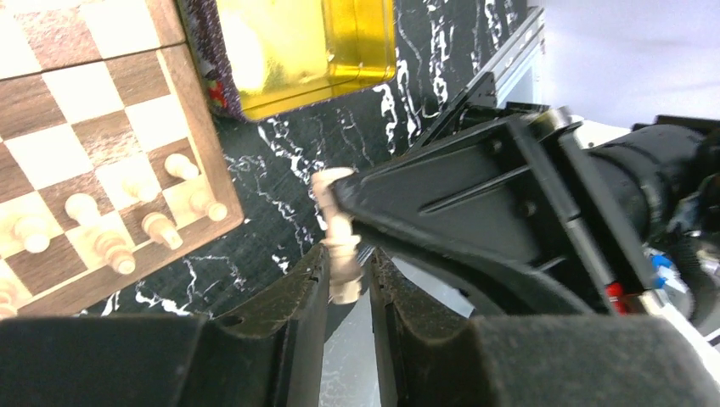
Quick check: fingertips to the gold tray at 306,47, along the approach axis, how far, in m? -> About 0.243 m
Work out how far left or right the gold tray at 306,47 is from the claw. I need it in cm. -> Left by 4.1 cm
